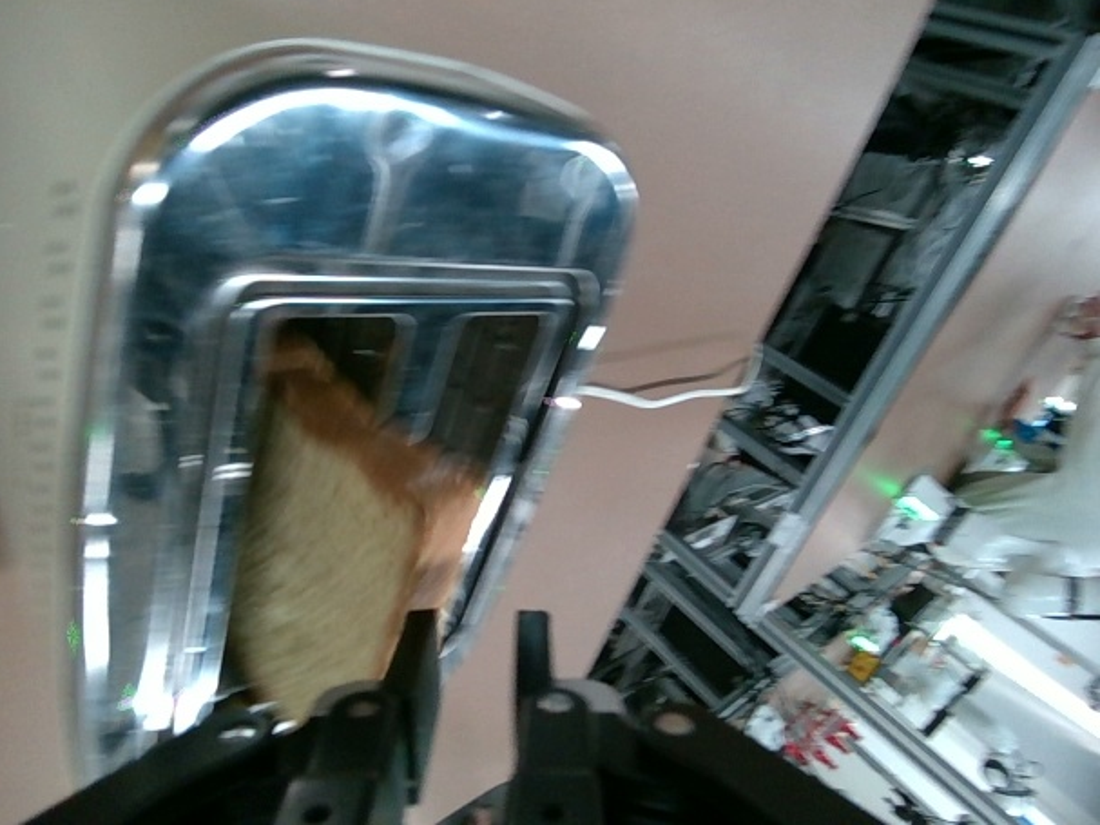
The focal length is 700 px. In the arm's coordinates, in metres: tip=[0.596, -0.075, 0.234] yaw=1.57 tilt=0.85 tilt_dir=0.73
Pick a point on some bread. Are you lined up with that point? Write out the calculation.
Bread: pixel (330, 564)
Spot straight below the gripper: (439, 598)
Gap right in the image ≈ -0.017 m
Gap up in the image ≈ 0.006 m
Image right, in the arm's axes = (cos(yaw), sin(yaw)) = (cos(1.57), sin(1.57)) = (0.001, 1.000)
Image up, in the arm's axes = (-sin(yaw), cos(yaw)) = (-1.000, 0.001)
Move = gap right * image right + gap up * image up = -0.017 * (0.001, 1.000) + 0.006 * (-1.000, 0.001) = (-0.006, -0.017) m
Target = tip + move = (0.596, -0.075) + (-0.006, -0.017) = (0.590, -0.092) m
Length of the move = sqrt((-0.006)^2 + (-0.017)^2) = 0.018 m
Lined up (within 0.02 m)? 0.018 < 0.02, so yes
